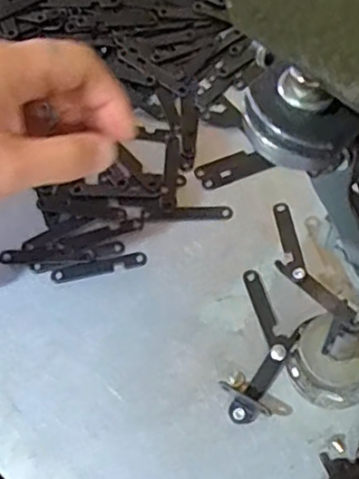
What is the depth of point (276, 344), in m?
0.317
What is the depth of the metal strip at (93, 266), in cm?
34.4
